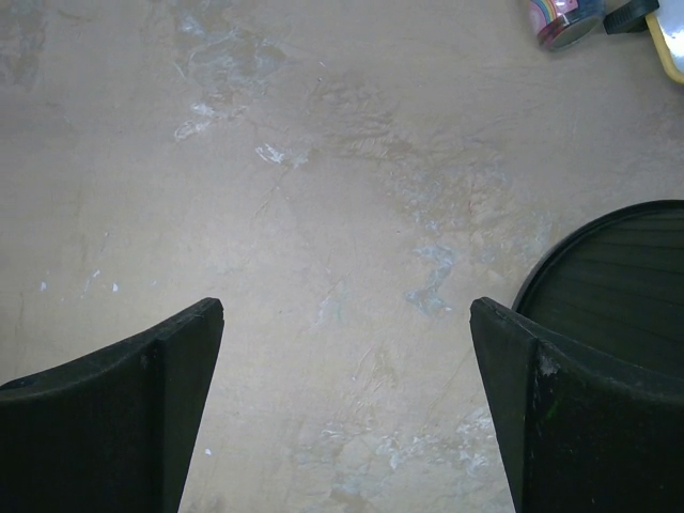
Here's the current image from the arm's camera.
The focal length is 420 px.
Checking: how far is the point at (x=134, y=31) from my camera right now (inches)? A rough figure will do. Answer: 14 in.
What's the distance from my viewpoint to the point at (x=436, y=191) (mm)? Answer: 331 mm.
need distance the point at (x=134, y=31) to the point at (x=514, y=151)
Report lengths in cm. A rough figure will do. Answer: 34 cm.
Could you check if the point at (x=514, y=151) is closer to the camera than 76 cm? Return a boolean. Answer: True
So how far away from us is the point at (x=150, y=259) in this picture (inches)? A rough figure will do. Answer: 14 in.
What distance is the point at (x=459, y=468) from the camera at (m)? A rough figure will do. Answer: 0.33 m.
